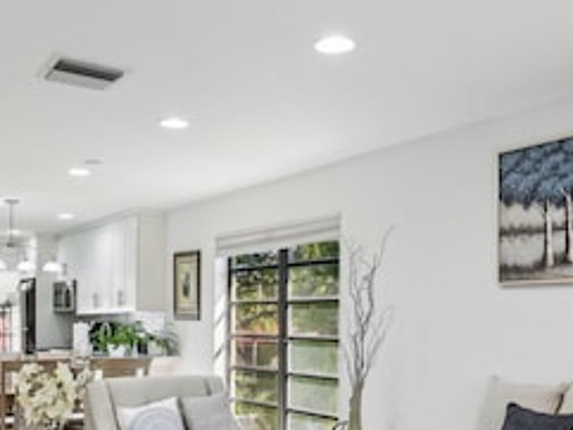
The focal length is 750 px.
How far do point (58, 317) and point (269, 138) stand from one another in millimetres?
6032

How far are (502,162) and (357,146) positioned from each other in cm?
107

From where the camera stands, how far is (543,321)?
394 cm

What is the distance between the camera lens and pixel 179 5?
2873 mm

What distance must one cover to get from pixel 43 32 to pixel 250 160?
2.42 m

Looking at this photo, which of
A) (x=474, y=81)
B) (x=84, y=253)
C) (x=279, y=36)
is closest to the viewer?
(x=279, y=36)

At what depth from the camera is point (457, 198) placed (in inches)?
177

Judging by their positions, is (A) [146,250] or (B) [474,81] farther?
(A) [146,250]

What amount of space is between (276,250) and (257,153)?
1237mm

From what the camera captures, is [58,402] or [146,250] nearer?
[58,402]

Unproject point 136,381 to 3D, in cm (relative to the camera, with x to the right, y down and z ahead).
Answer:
(-86, 96, 422)

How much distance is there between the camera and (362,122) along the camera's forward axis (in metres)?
4.43

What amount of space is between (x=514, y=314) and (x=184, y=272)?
388 cm

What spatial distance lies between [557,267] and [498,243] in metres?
0.42

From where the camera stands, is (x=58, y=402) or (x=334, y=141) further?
(x=334, y=141)

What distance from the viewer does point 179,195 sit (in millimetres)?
6860

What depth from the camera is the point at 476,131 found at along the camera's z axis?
174 inches

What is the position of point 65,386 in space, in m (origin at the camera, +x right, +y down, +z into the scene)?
(-1.04, 0.81, 3.46)

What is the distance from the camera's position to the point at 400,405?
4.69 meters

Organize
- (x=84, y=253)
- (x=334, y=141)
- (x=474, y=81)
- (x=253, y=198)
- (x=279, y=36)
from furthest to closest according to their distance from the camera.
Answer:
(x=84, y=253) > (x=253, y=198) > (x=334, y=141) > (x=474, y=81) > (x=279, y=36)

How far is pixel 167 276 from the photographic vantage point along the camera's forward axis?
753cm

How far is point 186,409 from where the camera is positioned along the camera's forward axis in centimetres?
414

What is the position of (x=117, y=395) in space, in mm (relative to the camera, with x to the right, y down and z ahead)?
(-944, 1018, 4098)
